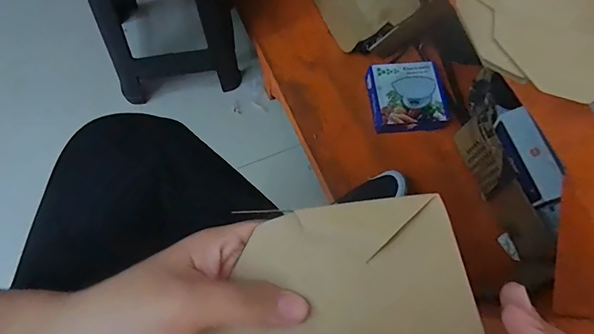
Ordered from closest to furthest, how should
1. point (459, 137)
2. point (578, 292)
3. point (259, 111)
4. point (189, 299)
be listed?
point (189, 299) < point (578, 292) < point (459, 137) < point (259, 111)

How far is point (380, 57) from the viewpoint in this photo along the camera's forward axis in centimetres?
108.3

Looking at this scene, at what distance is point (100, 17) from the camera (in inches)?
37.25

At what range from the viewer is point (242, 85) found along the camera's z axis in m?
1.21

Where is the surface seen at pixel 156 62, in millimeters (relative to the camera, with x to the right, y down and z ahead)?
(-405, -300, 1089)

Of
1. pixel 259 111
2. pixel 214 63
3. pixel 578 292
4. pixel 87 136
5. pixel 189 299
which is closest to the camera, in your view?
pixel 189 299

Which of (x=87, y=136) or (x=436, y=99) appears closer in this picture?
(x=87, y=136)

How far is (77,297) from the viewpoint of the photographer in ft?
0.62

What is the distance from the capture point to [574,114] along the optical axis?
1.037 ft

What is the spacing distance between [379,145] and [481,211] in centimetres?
27.7

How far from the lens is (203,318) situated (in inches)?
6.55

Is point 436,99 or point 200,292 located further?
point 436,99

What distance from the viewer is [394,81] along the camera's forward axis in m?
1.02

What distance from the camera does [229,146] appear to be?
1.27 metres

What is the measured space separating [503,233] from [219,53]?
0.85m

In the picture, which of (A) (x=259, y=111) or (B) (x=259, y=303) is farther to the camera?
(A) (x=259, y=111)

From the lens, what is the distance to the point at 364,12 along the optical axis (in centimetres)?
103.1

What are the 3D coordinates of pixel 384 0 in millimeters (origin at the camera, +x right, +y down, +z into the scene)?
(208, -404, 993)

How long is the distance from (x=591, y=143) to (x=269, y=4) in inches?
40.66

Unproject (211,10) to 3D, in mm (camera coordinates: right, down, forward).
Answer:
(-226, -410, 1012)

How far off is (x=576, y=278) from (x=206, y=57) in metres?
0.98

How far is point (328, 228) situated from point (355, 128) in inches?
34.55

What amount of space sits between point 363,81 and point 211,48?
1.399ft
